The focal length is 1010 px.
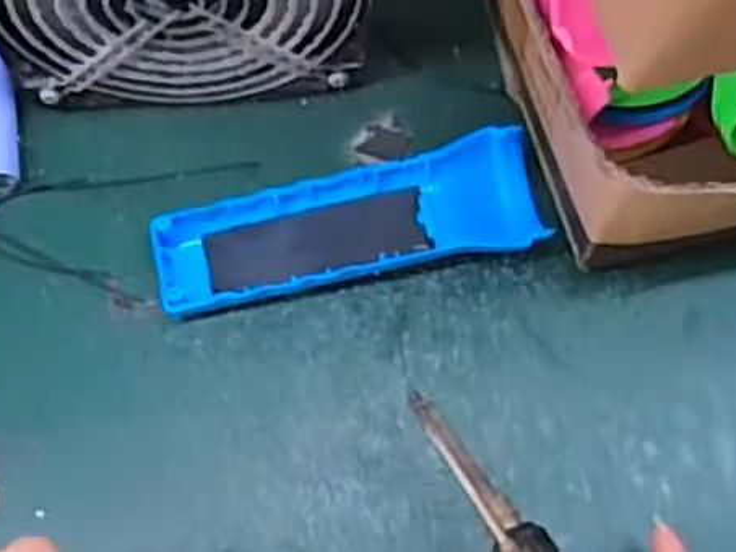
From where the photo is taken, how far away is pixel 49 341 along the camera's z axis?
1.320 feet

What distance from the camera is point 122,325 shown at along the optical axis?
40.4 cm

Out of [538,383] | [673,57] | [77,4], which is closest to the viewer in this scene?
[673,57]

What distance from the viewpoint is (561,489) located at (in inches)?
15.19

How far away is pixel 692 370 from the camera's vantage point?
15.87 inches

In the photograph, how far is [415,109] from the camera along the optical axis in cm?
44.7

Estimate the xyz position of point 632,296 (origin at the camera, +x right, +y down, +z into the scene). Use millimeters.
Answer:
(108, 8, 414)

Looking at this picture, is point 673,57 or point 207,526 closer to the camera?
point 673,57

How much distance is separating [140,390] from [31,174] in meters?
0.107

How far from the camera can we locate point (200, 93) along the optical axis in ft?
1.406

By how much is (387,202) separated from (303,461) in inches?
4.35

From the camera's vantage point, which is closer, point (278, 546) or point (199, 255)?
point (278, 546)

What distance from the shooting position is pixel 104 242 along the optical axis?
1.368ft

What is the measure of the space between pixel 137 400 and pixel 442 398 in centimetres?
12.0

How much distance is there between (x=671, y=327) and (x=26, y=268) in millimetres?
265

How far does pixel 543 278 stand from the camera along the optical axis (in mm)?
415

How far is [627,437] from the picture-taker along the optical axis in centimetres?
39.4

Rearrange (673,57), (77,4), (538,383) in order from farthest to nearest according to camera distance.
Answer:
(538,383) → (77,4) → (673,57)

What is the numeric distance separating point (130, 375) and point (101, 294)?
37 mm

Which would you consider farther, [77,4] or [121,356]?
[121,356]

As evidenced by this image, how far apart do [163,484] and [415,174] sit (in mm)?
158

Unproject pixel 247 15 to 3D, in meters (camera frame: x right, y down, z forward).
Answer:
(-0.046, -0.099, 0.381)

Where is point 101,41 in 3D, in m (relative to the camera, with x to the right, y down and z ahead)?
(-0.103, -0.091, 0.386)
